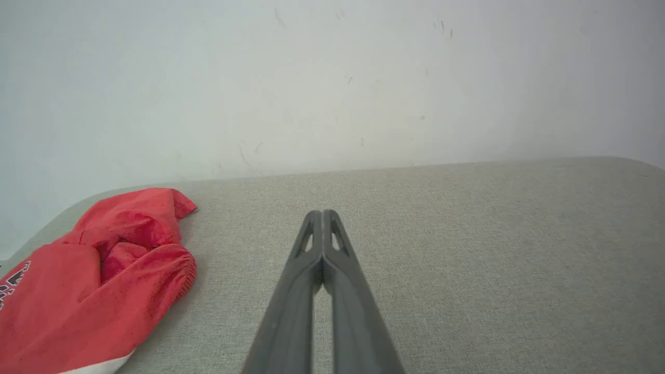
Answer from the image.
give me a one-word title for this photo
gripper
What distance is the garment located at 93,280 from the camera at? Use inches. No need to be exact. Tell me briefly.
Estimated at 8 inches.
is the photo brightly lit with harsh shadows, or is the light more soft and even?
the light is soft and fairly even, with no harsh shadows.
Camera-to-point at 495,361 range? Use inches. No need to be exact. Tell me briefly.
Around 7 inches.
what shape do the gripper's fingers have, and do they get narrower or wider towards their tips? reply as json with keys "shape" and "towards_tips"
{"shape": "long and tapered", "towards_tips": "narrower"}
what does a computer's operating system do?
it manages the hardware and lets other programs run on the machine.
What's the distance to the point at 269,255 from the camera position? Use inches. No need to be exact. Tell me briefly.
Maybe 11 inches.
